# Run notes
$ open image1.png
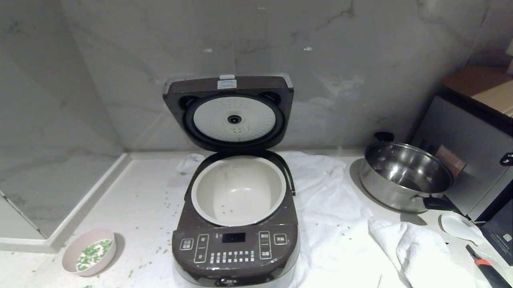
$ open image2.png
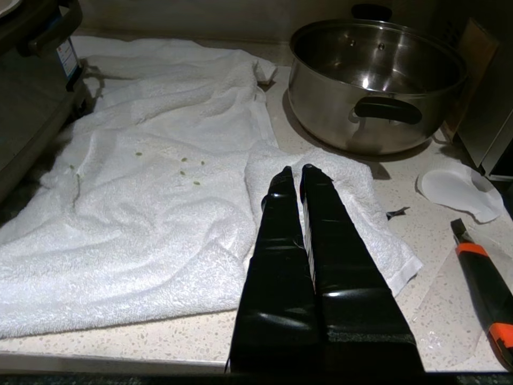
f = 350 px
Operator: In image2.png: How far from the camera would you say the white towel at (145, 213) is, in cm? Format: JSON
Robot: {"answer_cm": 39.4}
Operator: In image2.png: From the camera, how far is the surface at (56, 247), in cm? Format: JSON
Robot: {"answer_cm": 36.1}
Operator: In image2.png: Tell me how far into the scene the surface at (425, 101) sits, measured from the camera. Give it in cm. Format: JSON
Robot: {"answer_cm": 40.6}
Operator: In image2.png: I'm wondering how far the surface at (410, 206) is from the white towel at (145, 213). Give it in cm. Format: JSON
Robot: {"answer_cm": 32.6}
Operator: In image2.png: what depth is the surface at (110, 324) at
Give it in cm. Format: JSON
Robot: {"answer_cm": 31.1}
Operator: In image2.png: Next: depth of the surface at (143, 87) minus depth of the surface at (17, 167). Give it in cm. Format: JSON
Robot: {"answer_cm": 18.4}
